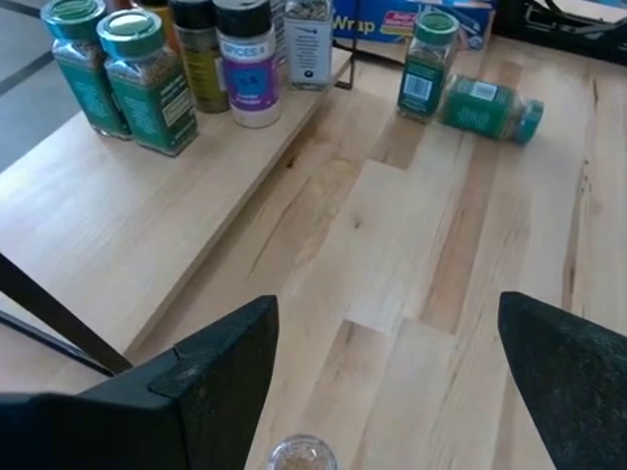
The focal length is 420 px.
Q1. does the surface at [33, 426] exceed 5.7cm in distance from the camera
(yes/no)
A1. no

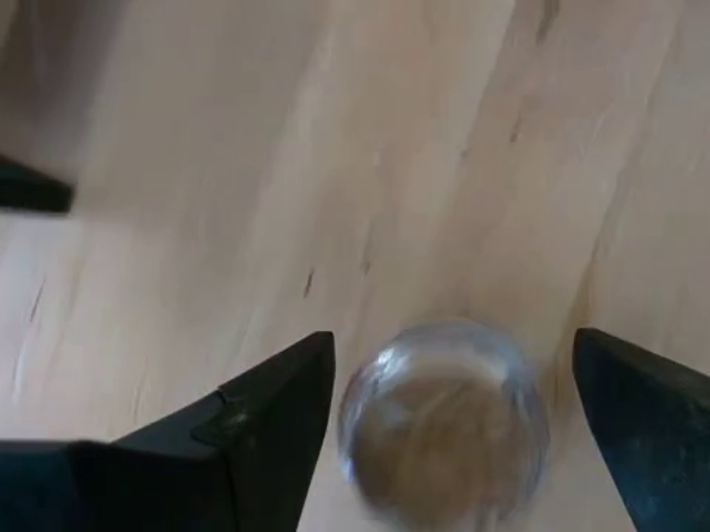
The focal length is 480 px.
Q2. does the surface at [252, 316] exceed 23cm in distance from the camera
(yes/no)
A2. no

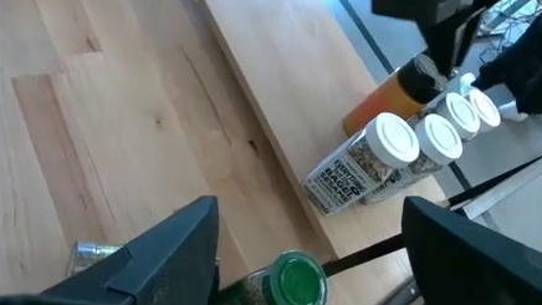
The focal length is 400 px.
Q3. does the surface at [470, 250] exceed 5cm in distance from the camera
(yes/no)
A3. yes

